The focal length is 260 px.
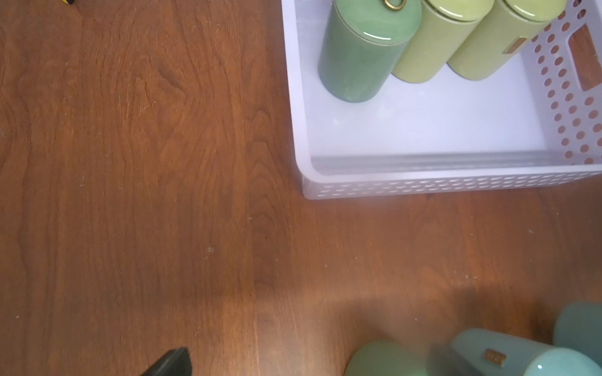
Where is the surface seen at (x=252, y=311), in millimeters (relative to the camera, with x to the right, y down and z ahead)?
(-45, 107, 231)

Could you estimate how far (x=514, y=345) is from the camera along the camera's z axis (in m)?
0.188

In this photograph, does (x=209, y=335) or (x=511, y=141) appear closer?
(x=209, y=335)

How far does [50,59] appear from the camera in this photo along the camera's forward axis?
10.82 inches

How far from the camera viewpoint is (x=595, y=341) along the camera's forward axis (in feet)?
0.660

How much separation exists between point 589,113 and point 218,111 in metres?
0.411

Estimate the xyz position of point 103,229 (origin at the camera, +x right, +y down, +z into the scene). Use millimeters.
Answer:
(-176, 36, 236)

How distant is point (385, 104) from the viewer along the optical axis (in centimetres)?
30.4

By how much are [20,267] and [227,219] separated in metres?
0.170

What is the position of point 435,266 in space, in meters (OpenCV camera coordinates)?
(0.143, 0.078, 0.261)

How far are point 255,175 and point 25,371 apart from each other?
0.767 ft

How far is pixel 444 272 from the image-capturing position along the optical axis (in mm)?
261

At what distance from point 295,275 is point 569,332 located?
269mm

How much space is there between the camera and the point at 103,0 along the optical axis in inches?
11.80

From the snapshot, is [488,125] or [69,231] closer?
[69,231]

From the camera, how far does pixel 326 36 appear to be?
0.263m

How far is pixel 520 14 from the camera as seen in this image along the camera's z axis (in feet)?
0.823

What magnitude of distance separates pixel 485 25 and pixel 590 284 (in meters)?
0.297

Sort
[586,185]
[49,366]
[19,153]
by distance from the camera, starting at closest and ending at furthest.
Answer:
[49,366]
[19,153]
[586,185]

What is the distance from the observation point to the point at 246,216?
0.254 m

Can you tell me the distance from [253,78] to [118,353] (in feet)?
0.899

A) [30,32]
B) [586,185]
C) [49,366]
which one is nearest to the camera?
[49,366]
